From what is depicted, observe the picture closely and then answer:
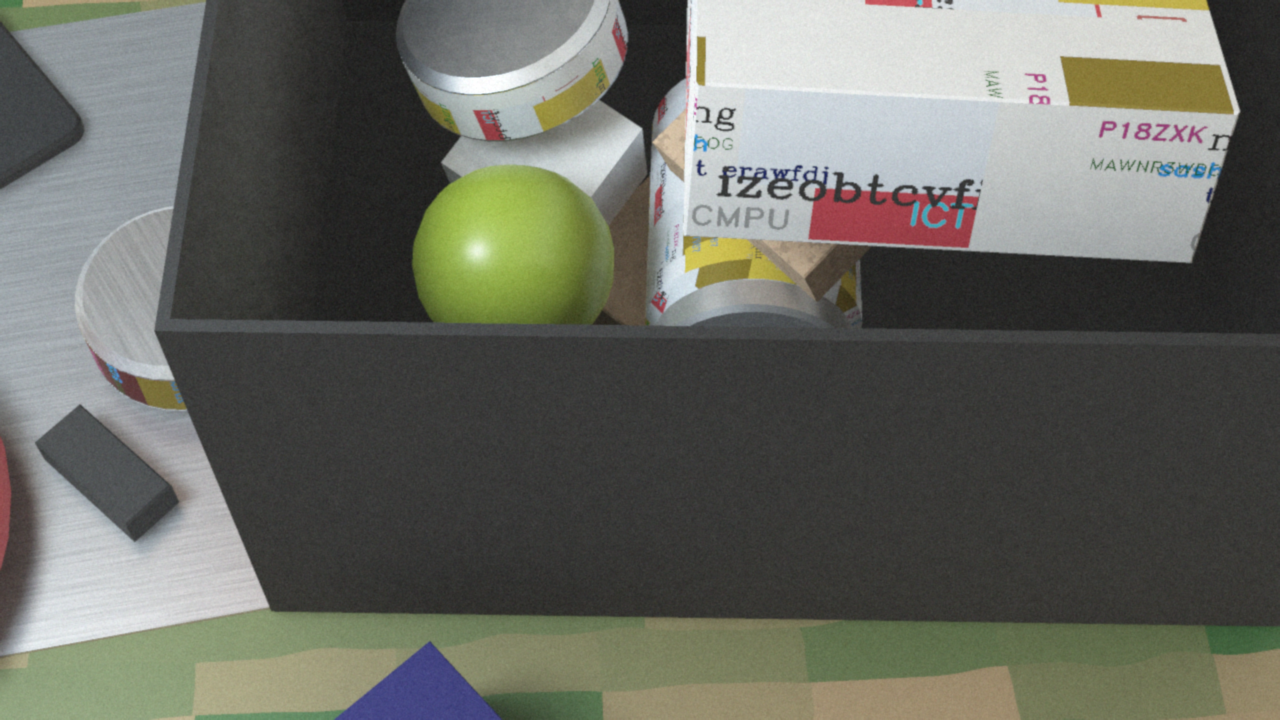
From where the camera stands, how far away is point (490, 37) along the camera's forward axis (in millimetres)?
750

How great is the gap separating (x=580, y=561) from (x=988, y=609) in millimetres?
163

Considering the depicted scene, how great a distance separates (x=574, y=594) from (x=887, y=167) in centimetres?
23.3

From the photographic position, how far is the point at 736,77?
0.62 m

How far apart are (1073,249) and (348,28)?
0.41m

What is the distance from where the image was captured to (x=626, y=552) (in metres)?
0.74

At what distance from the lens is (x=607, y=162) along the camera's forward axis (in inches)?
30.74

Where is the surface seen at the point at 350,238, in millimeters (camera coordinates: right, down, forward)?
(-127, -53, 881)

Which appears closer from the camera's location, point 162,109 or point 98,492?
point 98,492

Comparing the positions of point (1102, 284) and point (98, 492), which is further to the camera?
point (1102, 284)

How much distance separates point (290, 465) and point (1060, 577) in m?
0.29

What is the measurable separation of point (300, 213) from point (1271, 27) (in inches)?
15.73

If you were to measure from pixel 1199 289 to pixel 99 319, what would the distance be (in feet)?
1.53

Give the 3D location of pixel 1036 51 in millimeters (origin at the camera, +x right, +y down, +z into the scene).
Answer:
(125, -97, 633)

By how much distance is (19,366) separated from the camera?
853 millimetres

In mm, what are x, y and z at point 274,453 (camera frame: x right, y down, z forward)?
(-123, 31, 676)

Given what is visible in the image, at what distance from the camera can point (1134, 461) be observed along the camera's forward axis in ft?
2.20

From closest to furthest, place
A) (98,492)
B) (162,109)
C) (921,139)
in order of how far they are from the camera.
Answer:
(921,139) → (98,492) → (162,109)

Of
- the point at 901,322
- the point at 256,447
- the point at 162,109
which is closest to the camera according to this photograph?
the point at 256,447

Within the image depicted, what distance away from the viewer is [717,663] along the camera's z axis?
0.79 meters

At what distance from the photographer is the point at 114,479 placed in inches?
31.79

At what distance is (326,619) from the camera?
0.80 m

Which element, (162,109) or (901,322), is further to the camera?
(162,109)
